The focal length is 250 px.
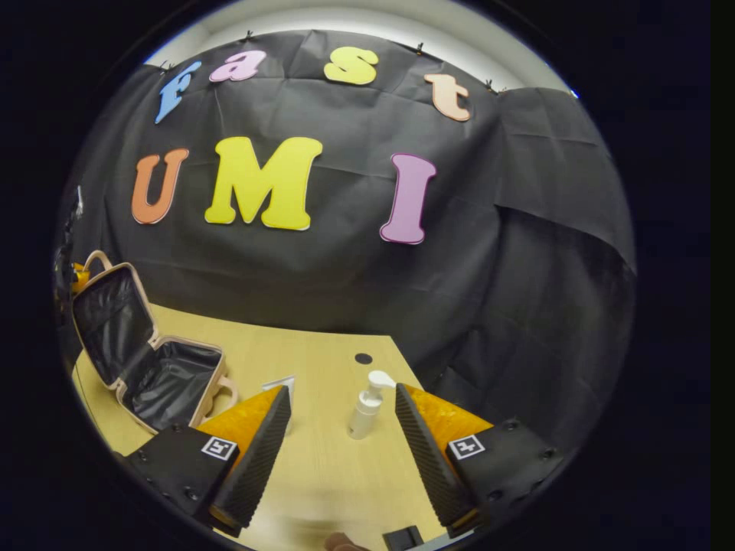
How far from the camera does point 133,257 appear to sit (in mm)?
594

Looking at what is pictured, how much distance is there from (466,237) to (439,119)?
1.652 feet

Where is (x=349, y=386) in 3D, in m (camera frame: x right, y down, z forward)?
(-0.040, 0.320, 0.582)

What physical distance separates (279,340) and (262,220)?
423 mm

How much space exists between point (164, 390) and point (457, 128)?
1.216m

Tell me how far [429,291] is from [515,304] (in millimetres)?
339

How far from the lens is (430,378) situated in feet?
3.381

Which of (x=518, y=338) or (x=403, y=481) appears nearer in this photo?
(x=403, y=481)

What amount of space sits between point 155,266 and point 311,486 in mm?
861

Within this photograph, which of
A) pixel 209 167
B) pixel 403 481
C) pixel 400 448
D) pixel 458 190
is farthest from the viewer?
pixel 458 190

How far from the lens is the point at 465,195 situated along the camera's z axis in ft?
2.684

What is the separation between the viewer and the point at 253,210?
671 mm

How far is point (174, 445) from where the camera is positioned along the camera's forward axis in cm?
4.8

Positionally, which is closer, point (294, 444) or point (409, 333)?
point (294, 444)

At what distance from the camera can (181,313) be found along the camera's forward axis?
69.7 cm

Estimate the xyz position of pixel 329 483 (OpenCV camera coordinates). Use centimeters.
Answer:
(-5.0, 39.5, 27.7)

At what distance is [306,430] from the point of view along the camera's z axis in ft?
1.317

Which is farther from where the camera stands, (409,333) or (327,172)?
(409,333)

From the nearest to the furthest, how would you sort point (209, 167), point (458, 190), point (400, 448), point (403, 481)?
point (403, 481), point (400, 448), point (209, 167), point (458, 190)

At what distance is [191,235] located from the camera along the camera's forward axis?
0.644m

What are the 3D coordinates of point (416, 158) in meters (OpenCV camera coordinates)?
(0.166, -0.429, 0.725)

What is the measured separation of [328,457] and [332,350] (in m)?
0.421

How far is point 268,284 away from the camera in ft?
2.450
